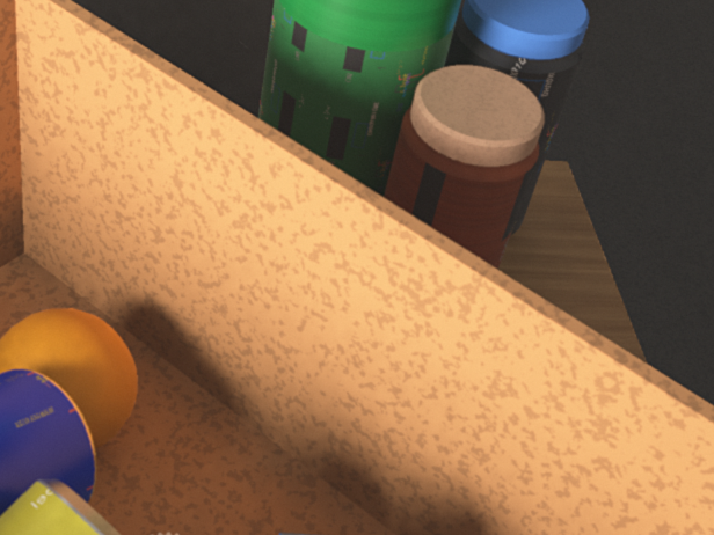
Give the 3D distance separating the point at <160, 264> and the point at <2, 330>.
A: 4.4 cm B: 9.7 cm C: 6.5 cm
B
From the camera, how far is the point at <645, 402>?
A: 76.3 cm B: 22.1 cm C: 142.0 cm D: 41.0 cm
D
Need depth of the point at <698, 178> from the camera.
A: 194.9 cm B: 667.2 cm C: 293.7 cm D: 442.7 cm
A
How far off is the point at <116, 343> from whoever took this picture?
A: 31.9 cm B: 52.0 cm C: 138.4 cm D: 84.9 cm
B
